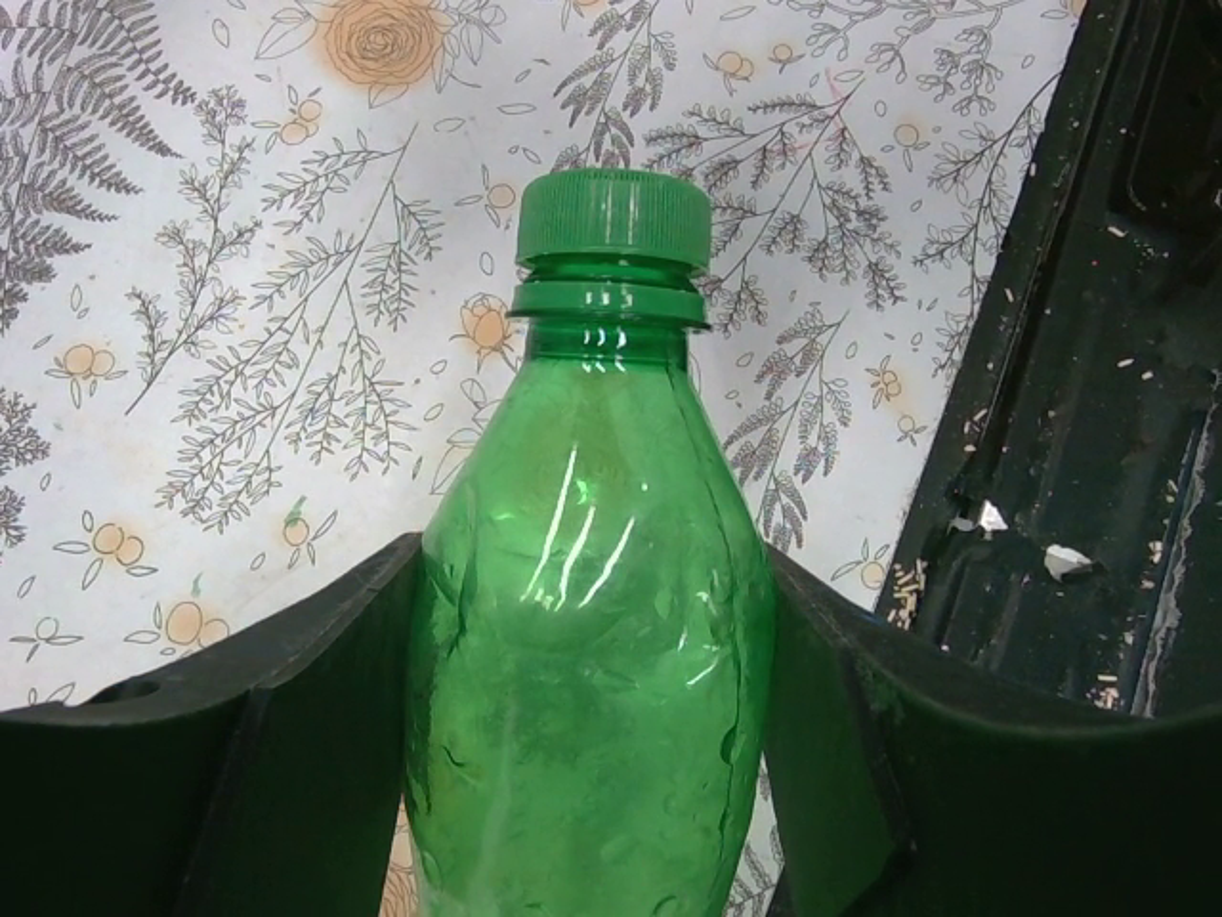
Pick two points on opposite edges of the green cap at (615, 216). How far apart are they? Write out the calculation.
Actual size ≈ 2.9 cm
Edges: (520, 214), (711, 220)
Size in the image = √((711 − 520)² + (220 − 214)²) = 191 px
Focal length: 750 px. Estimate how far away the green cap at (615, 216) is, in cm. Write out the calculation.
Distance = focal length × actual size / size in the image = 750 × 2.9 / 191 = 11.4 cm
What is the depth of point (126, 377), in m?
0.24
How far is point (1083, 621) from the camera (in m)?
0.24
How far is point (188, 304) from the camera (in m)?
0.25
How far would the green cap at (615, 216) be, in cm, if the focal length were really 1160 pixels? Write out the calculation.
Distance = focal length × actual size / size in the image = 1160 × 2.9 / 191 = 17.6 cm
